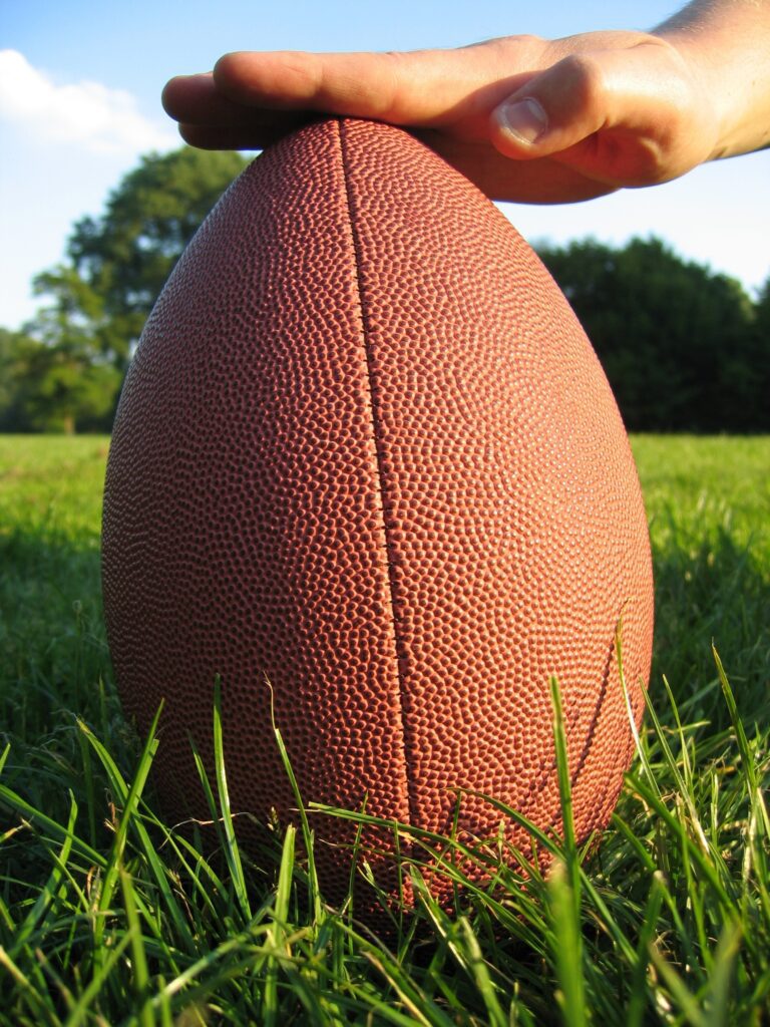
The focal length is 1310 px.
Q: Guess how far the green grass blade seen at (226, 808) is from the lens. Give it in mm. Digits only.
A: 384
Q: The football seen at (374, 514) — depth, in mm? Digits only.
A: 387
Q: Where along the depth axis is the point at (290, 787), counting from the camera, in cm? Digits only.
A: 39.1
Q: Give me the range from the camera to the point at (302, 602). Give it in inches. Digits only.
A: 15.2
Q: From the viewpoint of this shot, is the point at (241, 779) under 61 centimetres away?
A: yes
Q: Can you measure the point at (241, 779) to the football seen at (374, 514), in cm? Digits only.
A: 9.0
